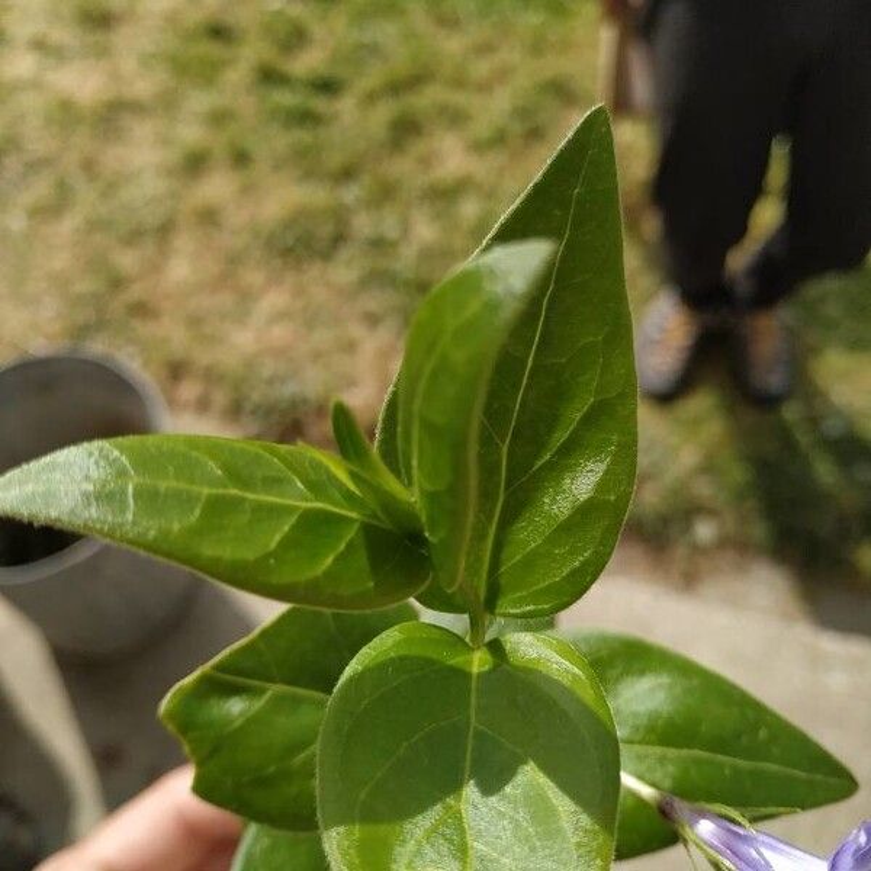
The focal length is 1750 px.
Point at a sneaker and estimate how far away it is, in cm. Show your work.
Position in the image: (668, 346)
Edges: (658, 398), (677, 293)
Apparent size = √((677 - 658)² + (398 - 293)²) = 107 px
Real size ≈ 19.0 cm
Depth = focal length × real size / apparent size = 1750 × 19.0 / 107 = 310.7 cm
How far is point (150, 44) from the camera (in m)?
3.732
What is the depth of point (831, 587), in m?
2.785
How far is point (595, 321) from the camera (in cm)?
117.3
